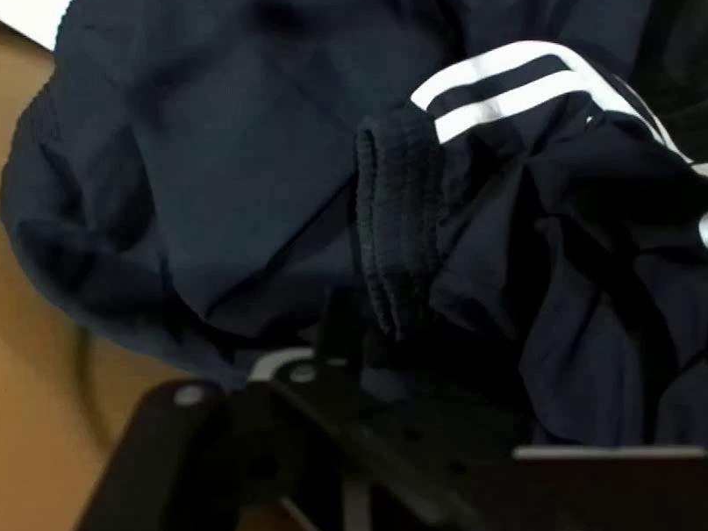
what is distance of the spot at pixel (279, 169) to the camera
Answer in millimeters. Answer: Depth: 275 mm.
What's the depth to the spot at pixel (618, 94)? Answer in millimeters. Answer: It's 271 mm away.
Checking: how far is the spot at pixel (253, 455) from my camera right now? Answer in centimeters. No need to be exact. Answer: About 12 cm.
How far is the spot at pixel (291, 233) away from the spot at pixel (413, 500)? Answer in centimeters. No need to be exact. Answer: About 20 cm, straight-line.
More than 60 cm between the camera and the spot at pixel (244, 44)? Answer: no
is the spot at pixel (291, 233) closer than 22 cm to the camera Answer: no
